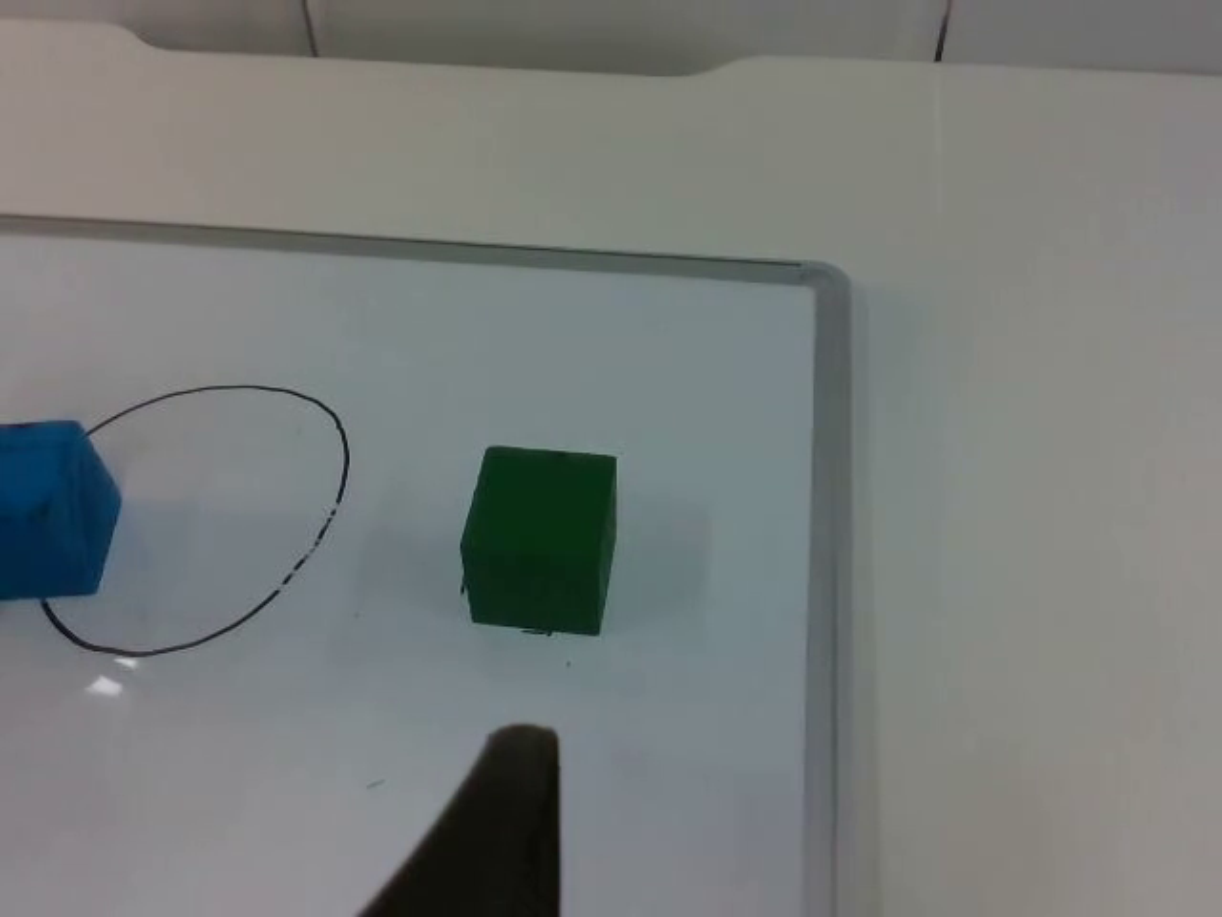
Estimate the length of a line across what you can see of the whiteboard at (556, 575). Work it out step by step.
True span: about 27.6 cm
Edges: (107, 575), (821, 575)
Apparent span = 821 - 107 = 714 px
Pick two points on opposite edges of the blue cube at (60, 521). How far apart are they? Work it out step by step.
True span: about 6.5 cm
Edges: (60, 423), (60, 595)
Apparent span = 595 - 423 = 172 px
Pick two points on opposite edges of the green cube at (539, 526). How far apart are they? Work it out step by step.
True span: about 6.6 cm
Edges: (530, 630), (546, 451)
Apparent span = sqrt((546 - 530)^2 + (630 - 451)^2) = 180 px
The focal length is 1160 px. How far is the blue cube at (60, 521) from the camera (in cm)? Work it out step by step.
Depth = focal length * true span / apparent span = 1160 * 6.5 / 172 = 43.8 cm
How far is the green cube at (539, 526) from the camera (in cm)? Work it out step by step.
Depth = focal length * true span / apparent span = 1160 * 6.6 / 180 = 42.5 cm
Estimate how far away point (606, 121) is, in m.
0.667
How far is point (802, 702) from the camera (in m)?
0.407
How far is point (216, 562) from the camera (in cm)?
45.8
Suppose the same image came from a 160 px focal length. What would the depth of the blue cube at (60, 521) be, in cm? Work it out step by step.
Depth = focal length * true span / apparent span = 160 * 6.5 / 172 = 6.0 cm
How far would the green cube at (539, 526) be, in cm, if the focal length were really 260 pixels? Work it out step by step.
Depth = focal length * true span / apparent span = 260 * 6.6 / 180 = 9.5 cm
